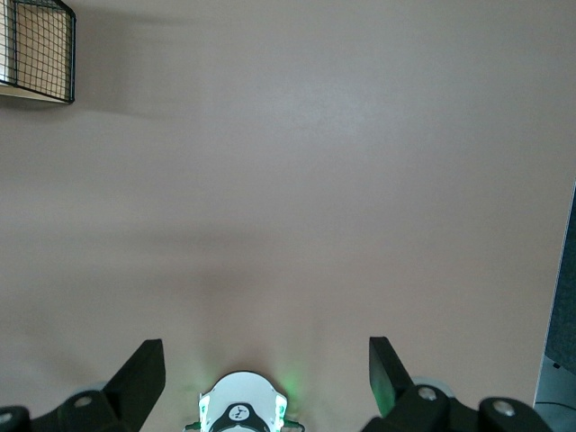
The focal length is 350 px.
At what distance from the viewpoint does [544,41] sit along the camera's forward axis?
0.664 meters

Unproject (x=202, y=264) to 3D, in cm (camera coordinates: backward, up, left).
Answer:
(-70.3, -9.4, 17.8)

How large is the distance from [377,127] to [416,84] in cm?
10.9

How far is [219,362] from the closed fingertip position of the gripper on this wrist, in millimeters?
646

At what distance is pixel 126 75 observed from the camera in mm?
636

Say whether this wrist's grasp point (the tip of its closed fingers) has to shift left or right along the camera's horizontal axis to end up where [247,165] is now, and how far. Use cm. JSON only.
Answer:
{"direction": "left", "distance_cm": 7.1}

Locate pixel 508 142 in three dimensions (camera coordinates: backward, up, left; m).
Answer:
(-0.693, 0.150, -0.439)

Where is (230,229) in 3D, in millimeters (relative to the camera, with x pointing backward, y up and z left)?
(-694, -25, 118)

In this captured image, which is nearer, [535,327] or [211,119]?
[211,119]

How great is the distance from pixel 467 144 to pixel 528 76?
0.173 meters

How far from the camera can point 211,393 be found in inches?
28.94

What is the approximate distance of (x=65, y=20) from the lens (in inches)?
23.32

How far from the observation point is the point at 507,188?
0.709 meters

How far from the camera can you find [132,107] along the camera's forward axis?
646 millimetres

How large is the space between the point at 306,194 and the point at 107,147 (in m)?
0.390

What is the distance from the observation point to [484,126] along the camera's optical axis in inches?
26.99

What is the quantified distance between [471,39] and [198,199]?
0.606 m

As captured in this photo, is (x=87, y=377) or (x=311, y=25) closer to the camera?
(x=311, y=25)

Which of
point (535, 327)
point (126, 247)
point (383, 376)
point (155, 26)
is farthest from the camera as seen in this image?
point (535, 327)

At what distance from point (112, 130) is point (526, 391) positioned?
3.450 feet

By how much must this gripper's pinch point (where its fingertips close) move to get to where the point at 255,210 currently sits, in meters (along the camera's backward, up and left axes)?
(-0.527, 0.074, 0.058)

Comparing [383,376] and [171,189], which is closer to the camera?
[383,376]

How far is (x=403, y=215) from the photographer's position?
2.323 feet

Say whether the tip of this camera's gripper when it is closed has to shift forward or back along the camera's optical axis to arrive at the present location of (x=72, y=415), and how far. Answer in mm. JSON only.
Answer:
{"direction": "back", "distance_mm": 66}

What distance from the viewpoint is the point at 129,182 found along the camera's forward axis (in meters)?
0.669

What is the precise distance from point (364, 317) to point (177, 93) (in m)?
0.584

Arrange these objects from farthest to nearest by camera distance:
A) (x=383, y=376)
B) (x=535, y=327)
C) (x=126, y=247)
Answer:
(x=535, y=327)
(x=126, y=247)
(x=383, y=376)
